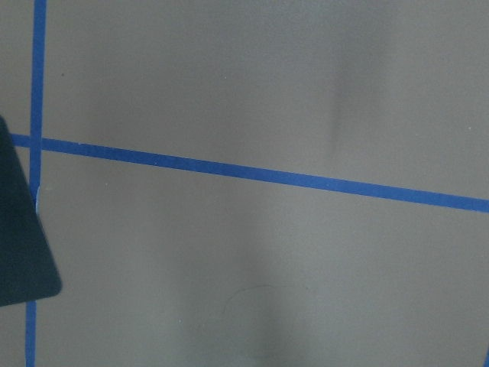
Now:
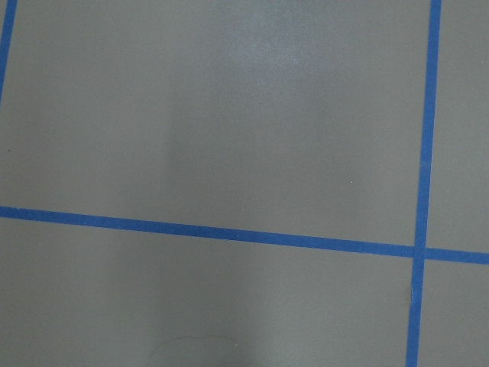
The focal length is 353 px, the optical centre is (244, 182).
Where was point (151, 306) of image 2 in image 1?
[228, 252]
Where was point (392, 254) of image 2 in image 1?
out of view
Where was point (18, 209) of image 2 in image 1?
[79, 144]
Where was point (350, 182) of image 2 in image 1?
[467, 128]
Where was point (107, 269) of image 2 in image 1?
[180, 213]
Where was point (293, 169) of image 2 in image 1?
[399, 109]
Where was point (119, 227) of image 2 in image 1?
[193, 169]
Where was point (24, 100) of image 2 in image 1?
[75, 11]
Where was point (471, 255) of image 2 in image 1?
out of view
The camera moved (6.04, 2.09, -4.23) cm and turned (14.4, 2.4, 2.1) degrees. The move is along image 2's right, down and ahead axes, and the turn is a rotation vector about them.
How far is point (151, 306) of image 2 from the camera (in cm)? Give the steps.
In image 1: (228, 252)
Lens distortion: small
Corrected for the turn = (228, 252) rotated by (-14.4, -2.4, -2.1) degrees = (216, 352)
Parallax in x = 216 - 151 = 65 px
Pixels from centre = 216 - 244 = -28 px
Depth = (focal length × move right - pixels from centre × move ahead) / parallax = (353 × 6.04 - (-28) × (-4.23)) / 65 = (2132.12 - 118.44) / 65 = 2013.68 / 65 = 31.0 cm
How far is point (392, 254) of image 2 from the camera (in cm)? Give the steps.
In image 1: out of view, so can't triangulate
Depth by eye ≈ 30.9 cm
